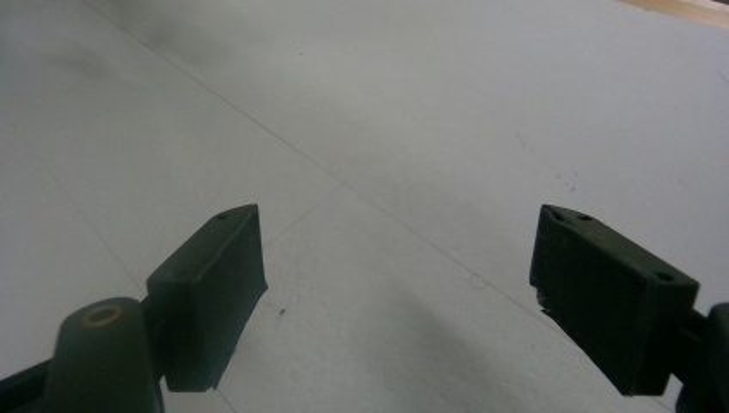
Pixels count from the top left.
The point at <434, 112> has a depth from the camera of 21.7 centimeters.
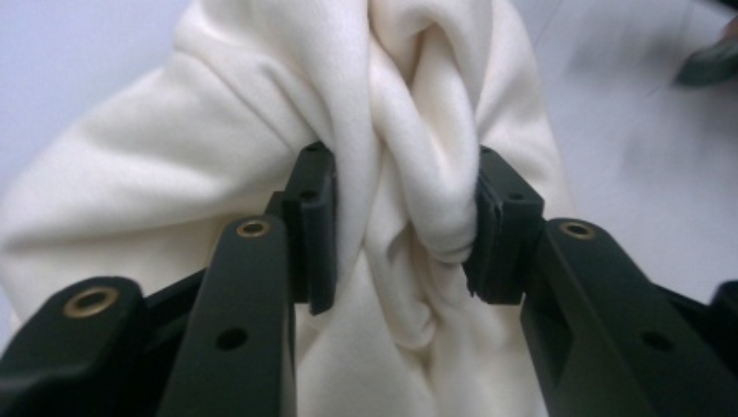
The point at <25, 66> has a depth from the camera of 15.4 centimeters.
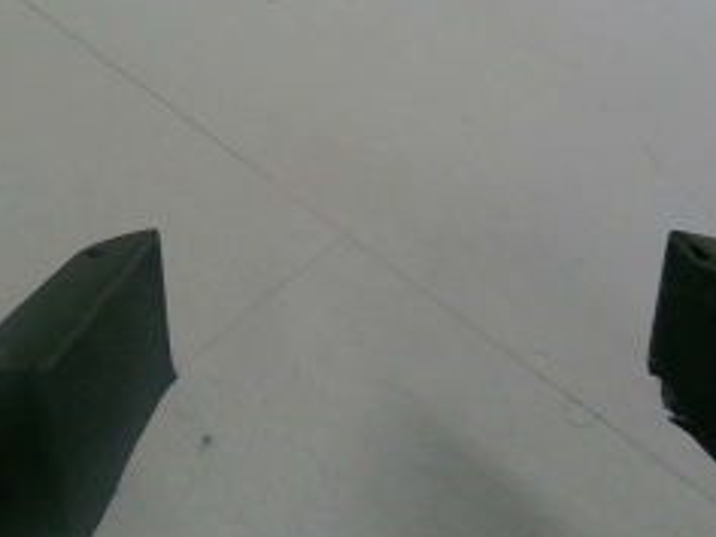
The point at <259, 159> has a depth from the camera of 20.2 centimeters.
